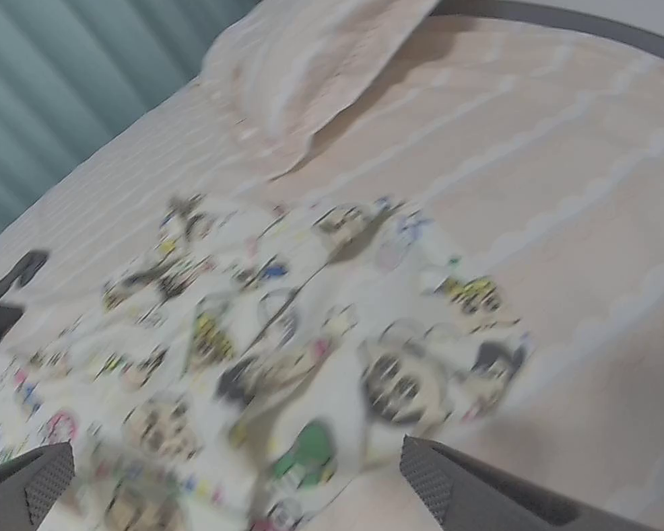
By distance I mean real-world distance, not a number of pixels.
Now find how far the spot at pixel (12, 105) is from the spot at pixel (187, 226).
142.0 cm
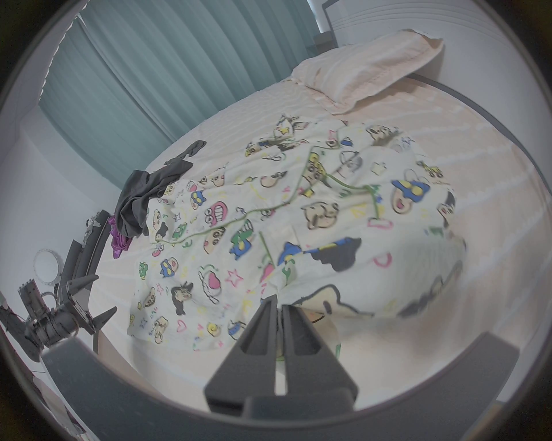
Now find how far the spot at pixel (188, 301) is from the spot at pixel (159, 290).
9.9 cm
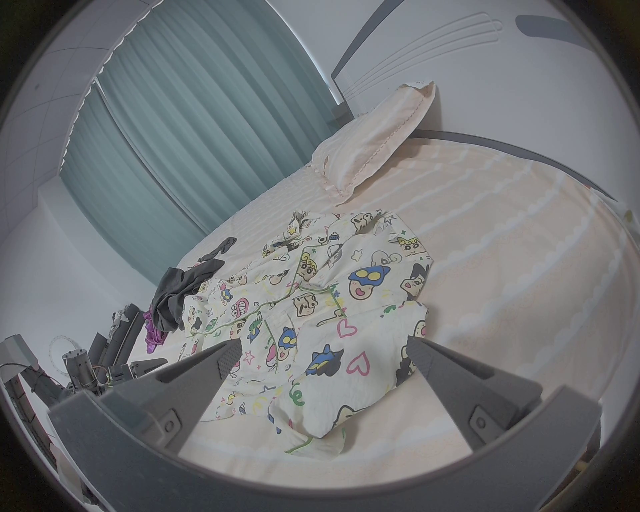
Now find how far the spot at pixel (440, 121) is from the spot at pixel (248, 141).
141.6 cm
